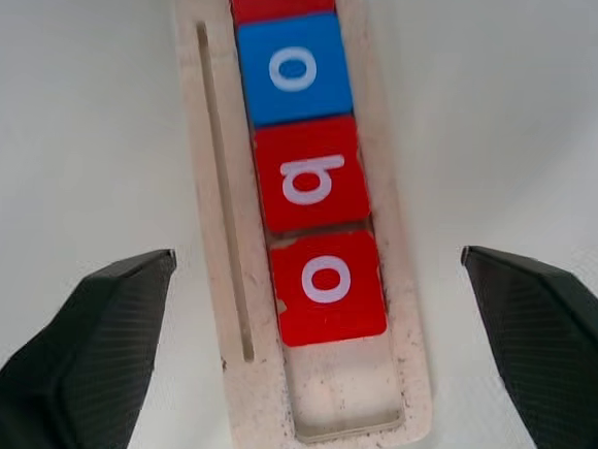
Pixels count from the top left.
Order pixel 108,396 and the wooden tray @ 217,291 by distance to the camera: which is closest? pixel 108,396
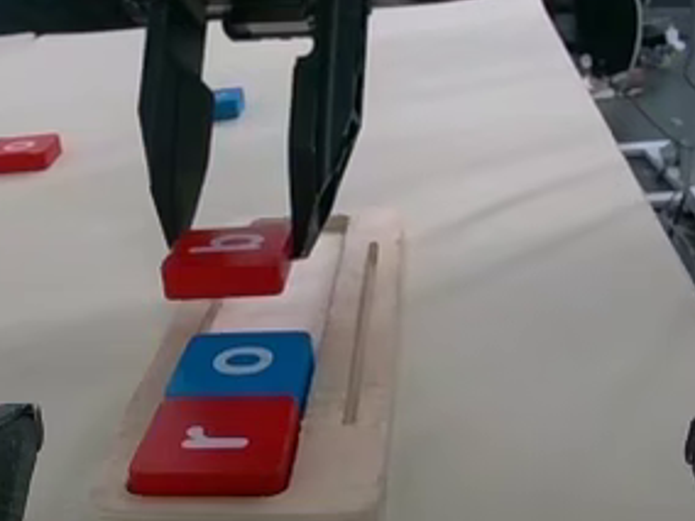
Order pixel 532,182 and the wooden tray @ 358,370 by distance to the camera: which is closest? wooden tray @ 358,370
